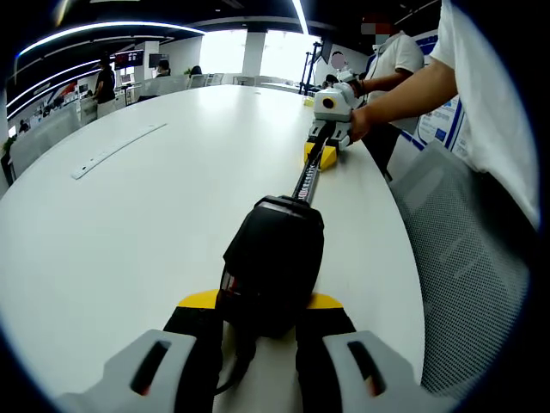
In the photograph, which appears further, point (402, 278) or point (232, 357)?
point (402, 278)

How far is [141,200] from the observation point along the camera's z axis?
7.46 inches

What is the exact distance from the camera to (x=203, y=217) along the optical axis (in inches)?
7.41

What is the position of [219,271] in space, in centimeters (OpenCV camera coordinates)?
(-4.2, 5.2, 14.7)

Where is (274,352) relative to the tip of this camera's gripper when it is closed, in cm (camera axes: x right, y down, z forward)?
(0.1, 4.5, -1.2)

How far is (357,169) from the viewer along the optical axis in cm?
35.1

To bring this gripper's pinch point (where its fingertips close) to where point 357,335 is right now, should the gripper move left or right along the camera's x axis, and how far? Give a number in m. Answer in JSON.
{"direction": "right", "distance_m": 0.036}

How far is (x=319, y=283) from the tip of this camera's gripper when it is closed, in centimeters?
5.8

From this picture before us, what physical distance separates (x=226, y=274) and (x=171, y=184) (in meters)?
0.196

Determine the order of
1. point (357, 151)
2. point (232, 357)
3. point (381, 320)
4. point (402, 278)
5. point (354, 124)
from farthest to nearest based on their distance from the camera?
1. point (357, 151)
2. point (354, 124)
3. point (402, 278)
4. point (381, 320)
5. point (232, 357)

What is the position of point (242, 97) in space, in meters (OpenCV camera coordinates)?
(-0.137, -0.616, 0.845)

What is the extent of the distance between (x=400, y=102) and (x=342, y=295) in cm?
40.5

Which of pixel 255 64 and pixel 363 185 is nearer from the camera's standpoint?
pixel 363 185

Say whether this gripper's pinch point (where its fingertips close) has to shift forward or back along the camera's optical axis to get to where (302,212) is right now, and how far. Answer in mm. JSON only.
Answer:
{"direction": "back", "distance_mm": 27}

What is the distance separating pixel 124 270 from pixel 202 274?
0.079 meters

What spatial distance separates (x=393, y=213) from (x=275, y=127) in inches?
14.48

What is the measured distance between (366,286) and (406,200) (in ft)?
0.784

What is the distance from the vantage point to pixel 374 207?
0.254m

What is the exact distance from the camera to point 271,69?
4.180m

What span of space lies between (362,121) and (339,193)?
213 millimetres

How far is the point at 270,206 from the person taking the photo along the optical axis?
87 mm

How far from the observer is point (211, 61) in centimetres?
414.7

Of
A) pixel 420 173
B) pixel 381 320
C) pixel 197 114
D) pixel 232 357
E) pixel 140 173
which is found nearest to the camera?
pixel 232 357

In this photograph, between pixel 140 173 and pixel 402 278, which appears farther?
pixel 140 173

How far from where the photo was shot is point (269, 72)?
425.9cm

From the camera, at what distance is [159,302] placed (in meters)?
0.113

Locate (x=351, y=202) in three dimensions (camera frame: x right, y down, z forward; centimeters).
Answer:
(12.4, -1.3, 25.2)
